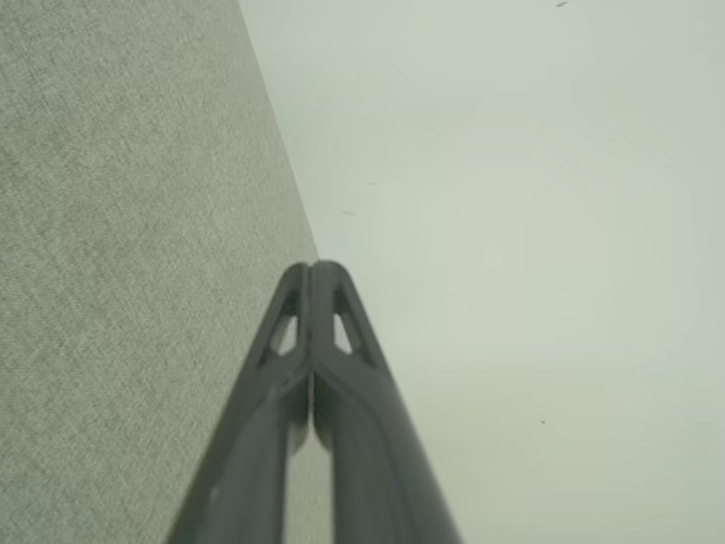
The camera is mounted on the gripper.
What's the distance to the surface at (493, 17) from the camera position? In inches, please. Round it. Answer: 19 in, roughly.
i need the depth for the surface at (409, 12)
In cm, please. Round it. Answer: Its depth is about 47 cm.
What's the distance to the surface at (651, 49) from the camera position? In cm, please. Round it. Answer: I'd say 48 cm.
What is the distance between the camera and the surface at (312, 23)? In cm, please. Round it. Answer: Its depth is about 48 cm.
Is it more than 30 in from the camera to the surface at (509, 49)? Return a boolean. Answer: False
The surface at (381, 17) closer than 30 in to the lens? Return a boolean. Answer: True
